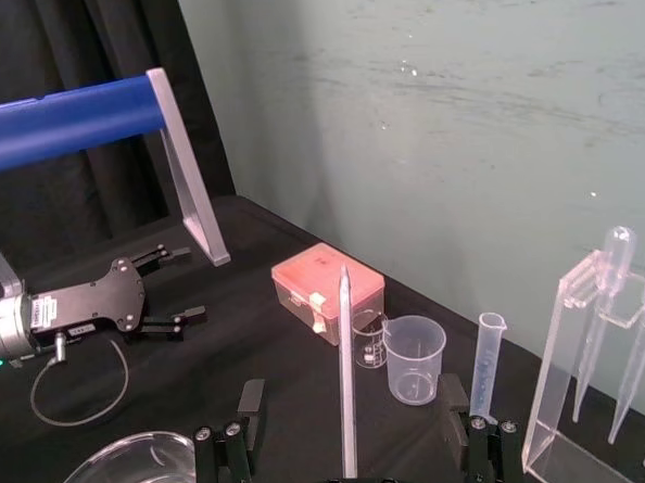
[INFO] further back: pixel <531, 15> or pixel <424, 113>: pixel <424, 113>
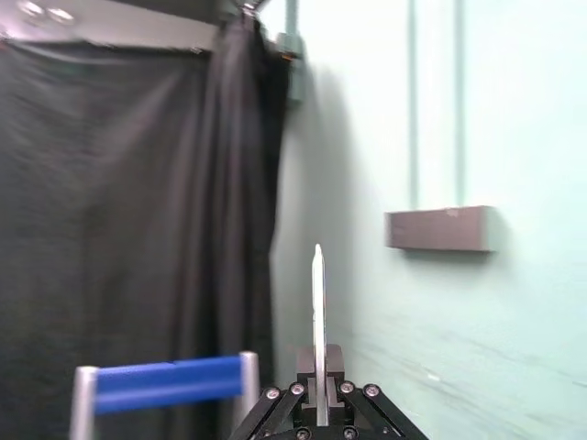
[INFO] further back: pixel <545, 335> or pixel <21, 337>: pixel <21, 337>
